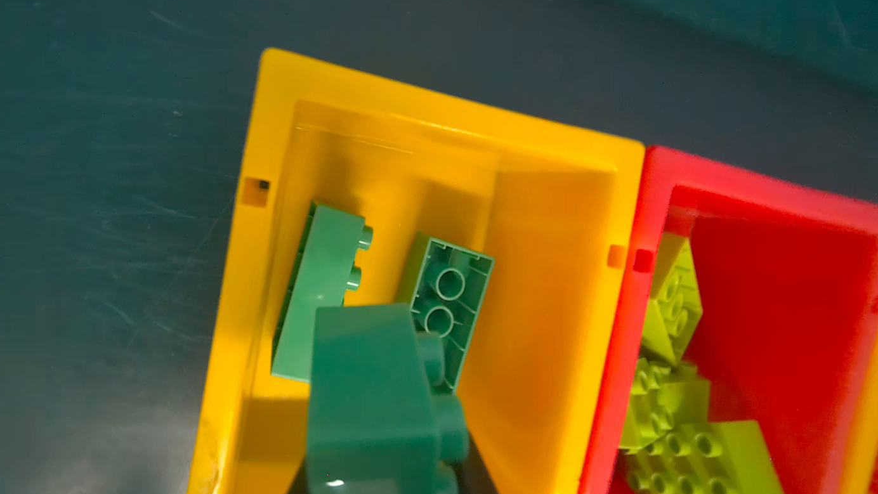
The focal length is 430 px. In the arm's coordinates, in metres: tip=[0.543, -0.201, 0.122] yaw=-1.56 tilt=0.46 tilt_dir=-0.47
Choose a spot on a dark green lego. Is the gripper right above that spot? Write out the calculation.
Dark green lego: pixel (375, 420)
Where the gripper would land: (380, 437)
Gap right in the picture ~ -0.007 m
Gap up in the picture ~ 0.017 m
Picture right, in the arm's axes = (cos(yaw), sin(yaw)) = (cos(-1.56), sin(-1.56)) = (0.011, -1.000)
Picture up, in the arm's axes = (-sin(yaw), cos(yaw)) = (1.000, 0.011)
Move = gap right * picture right + gap up * picture up = -0.007 * (0.011, -1.000) + 0.017 * (1.000, 0.011) = (0.017, 0.007) m
Target = tip + move = (0.543, -0.201) + (0.017, 0.007) = (0.560, -0.194) m
Length of the move = sqrt(0.017**2 + 0.007**2) = 0.018 m
Lined up (within 0.02 m)? 0.018 < 0.02, so yes
